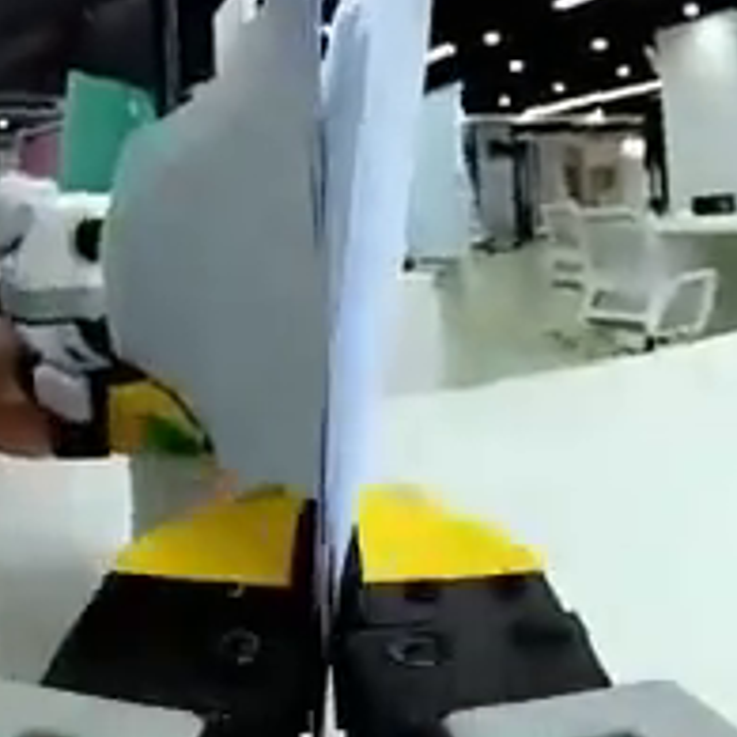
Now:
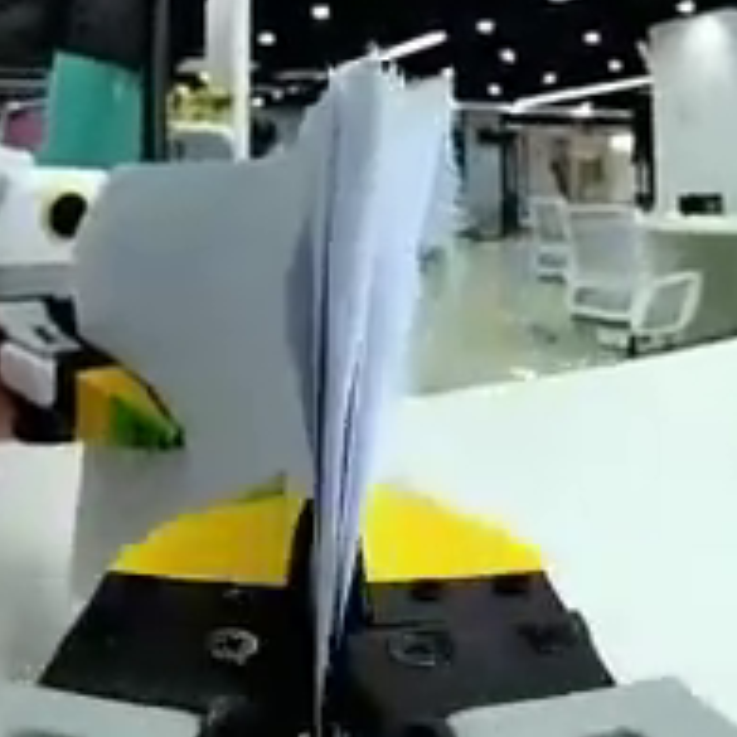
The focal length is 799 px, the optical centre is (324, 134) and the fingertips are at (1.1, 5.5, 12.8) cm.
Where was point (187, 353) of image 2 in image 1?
[205, 361]
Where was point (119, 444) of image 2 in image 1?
[151, 456]
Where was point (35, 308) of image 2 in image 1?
[68, 330]
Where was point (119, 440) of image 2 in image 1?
[151, 452]
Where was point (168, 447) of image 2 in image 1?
[198, 455]
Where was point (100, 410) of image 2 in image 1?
[133, 424]
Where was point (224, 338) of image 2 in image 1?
[242, 342]
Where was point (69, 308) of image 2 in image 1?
[102, 328]
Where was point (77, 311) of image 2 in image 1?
[109, 331]
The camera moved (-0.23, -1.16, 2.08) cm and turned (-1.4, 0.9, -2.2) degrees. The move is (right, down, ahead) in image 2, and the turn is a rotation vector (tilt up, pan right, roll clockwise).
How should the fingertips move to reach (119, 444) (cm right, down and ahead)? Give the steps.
In image 1: (151, 456)
Lens distortion: too large to triangulate
Depth by eye ≈ 28.2 cm
Right of the camera ≈ -7.8 cm
Down from the camera ≈ 11.8 cm
Offset = (right, down, depth) − fingertips = (-7.8, 11.8, 28.2) − (1.1, 5.5, 12.8) = (-8.9, 6.3, 15.4) cm
Between the fingers? no
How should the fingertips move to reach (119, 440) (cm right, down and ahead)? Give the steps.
In image 1: (151, 452)
Lens distortion: too large to triangulate
Depth by eye ≈ 28.1 cm
Right of the camera ≈ -7.8 cm
Down from the camera ≈ 11.6 cm
Offset = (right, down, depth) − fingertips = (-7.8, 11.6, 28.1) − (1.1, 5.5, 12.8) = (-8.9, 6.1, 15.3) cm
Between the fingers? no
